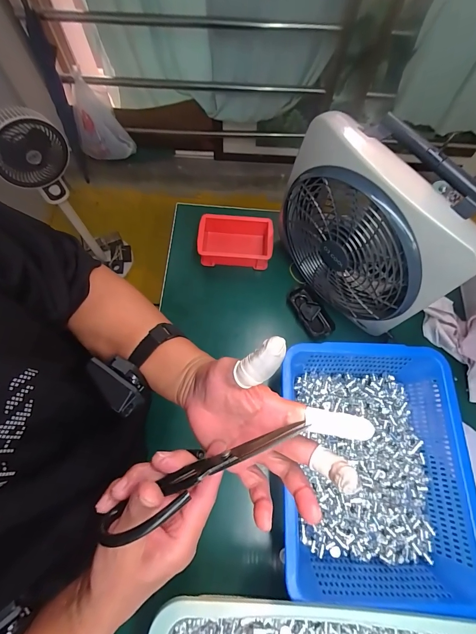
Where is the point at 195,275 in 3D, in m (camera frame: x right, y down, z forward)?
(-0.103, -0.102, 0.767)

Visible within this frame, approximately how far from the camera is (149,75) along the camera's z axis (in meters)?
1.35

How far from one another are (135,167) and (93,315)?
62.52 inches

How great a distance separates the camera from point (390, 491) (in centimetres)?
50.0

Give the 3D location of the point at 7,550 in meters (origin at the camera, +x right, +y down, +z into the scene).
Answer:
(-0.179, 0.182, 0.243)

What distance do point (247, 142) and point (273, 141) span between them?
0.428 ft

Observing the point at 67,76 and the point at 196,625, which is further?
the point at 67,76

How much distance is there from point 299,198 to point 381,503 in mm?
501

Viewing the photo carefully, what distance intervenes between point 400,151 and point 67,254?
0.46 metres

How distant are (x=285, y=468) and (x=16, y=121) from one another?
3.852ft

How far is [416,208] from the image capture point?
1.248 feet

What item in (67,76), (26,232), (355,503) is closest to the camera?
(26,232)

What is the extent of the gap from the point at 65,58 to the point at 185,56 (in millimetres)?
488

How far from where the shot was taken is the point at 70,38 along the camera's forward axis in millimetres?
1382

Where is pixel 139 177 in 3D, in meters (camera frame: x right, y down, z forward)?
(-0.542, -0.763, 1.720)

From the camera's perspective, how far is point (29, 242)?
29.2cm

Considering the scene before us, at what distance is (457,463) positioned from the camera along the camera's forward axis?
496mm

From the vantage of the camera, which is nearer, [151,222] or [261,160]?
[261,160]

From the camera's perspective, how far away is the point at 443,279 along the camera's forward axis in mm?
424

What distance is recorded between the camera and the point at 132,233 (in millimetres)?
1893

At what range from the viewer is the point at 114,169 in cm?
170.4

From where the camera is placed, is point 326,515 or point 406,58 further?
point 406,58

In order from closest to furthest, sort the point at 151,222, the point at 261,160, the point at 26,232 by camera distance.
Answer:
the point at 26,232
the point at 261,160
the point at 151,222
